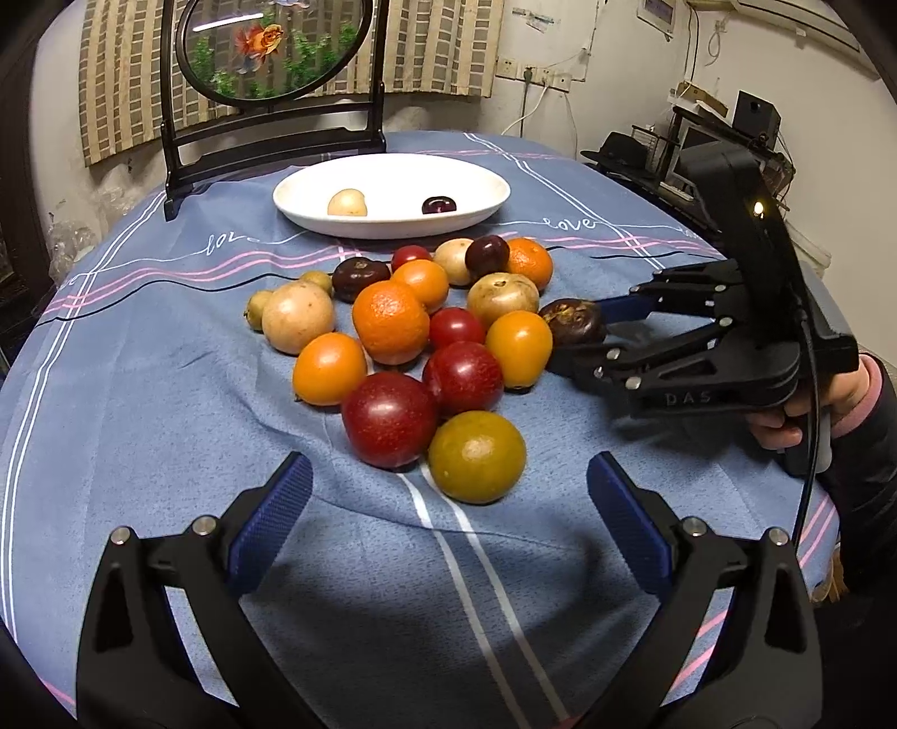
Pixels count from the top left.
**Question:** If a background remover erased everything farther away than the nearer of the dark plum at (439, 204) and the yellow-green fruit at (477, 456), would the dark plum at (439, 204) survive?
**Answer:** no

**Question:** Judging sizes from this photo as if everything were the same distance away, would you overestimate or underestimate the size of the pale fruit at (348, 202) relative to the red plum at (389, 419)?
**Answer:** underestimate

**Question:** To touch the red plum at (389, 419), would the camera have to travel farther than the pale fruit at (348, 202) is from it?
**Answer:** no

